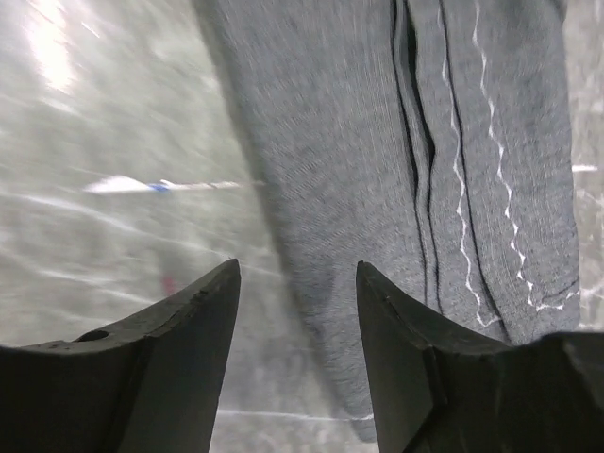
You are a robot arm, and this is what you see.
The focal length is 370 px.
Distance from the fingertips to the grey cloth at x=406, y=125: four inches.
